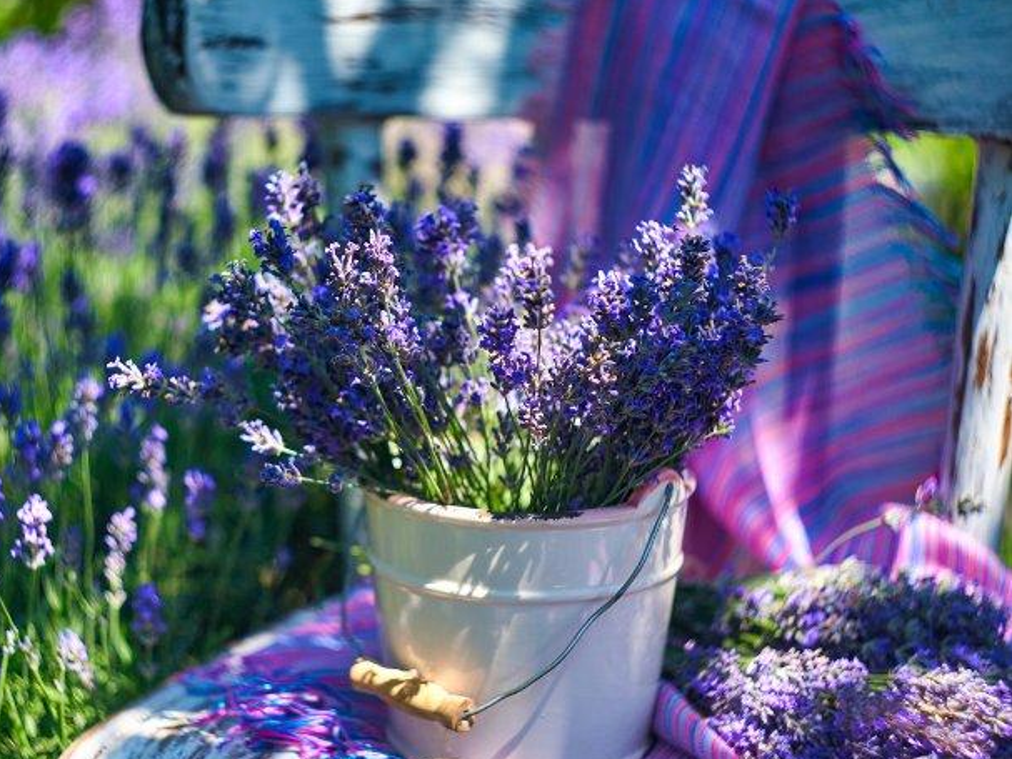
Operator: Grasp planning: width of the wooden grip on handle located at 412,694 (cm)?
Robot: 1.9
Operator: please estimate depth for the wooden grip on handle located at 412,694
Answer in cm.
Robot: 55.5
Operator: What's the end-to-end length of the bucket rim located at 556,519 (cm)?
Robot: 13.9
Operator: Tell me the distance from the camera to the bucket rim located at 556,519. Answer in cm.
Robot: 53.1
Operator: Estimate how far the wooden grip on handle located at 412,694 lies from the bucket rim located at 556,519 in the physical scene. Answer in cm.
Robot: 10.4
